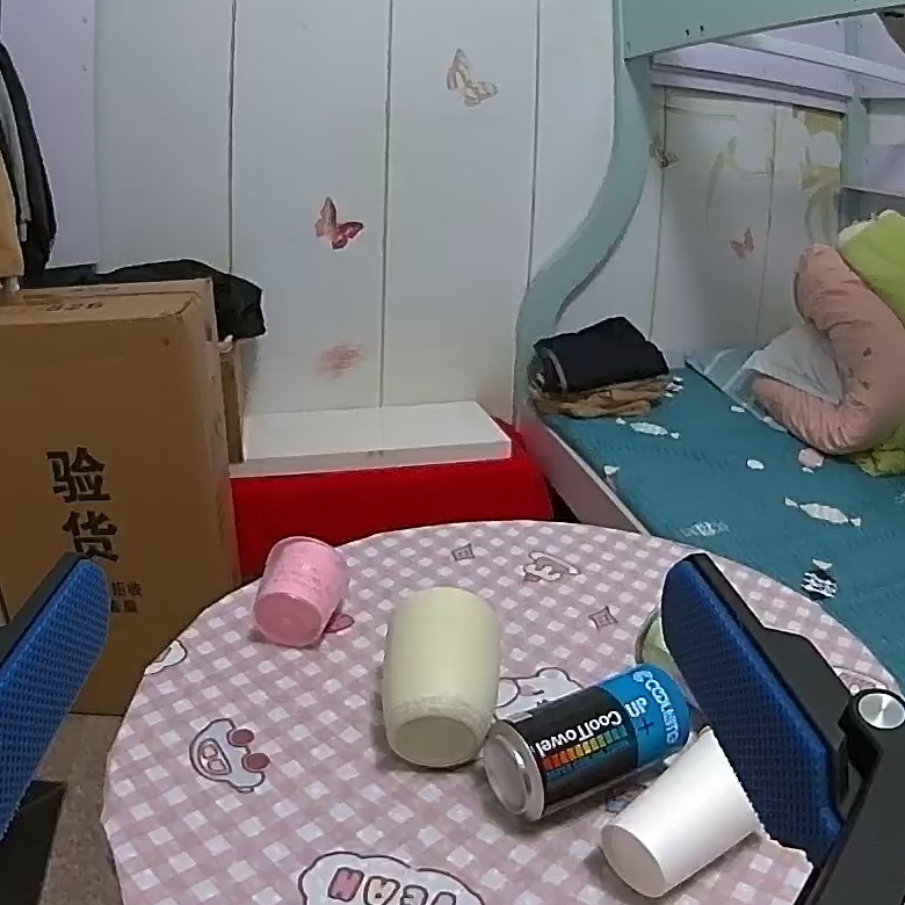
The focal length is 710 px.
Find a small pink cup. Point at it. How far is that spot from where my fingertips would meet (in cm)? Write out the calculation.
Where the fingertips would meet: pixel (384, 545), depth ≈ 13.1 cm
Small pink cup: pixel (301, 591), depth ≈ 50.6 cm
Ahead = object depth - fingertip depth = 50.6 - 13.1 = 37.5 cm
Right of the fingertips ≈ -6.3 cm
Down from the fingertips ≈ 13.6 cm
Distance = sqrt(ahead^2 + right^2 + down^2) = sqrt(37.5^2 + (-6.3)^2 + 13.6^2) = 40.4 cm
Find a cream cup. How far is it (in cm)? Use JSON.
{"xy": [440, 689], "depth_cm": 38.3}
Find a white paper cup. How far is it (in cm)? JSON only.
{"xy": [678, 799], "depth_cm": 29.1}
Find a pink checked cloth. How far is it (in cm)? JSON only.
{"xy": [385, 890], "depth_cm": 30.1}
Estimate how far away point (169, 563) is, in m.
1.20
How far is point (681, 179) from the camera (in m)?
1.91
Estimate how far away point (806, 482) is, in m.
1.33
